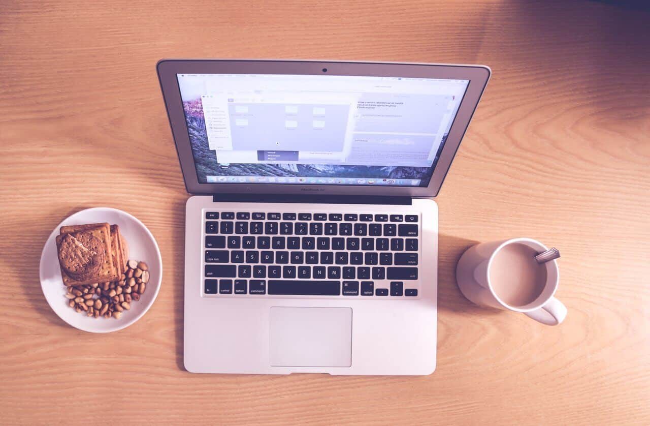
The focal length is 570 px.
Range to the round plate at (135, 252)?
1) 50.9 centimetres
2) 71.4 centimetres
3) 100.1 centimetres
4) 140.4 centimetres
2
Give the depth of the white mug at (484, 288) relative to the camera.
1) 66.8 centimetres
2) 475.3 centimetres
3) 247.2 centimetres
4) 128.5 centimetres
1
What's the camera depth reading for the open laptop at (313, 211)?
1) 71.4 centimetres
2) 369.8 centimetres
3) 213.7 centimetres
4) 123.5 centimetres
1
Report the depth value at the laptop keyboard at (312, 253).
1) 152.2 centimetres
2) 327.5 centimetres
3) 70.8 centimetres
3
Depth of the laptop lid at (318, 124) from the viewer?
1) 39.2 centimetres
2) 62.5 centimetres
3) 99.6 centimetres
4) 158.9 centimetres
2
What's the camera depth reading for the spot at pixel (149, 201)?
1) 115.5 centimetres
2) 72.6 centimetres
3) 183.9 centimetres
2
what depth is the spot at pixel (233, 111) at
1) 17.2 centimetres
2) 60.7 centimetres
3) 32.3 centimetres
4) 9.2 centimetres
2
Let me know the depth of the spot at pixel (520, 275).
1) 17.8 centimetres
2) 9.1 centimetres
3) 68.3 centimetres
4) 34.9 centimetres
3
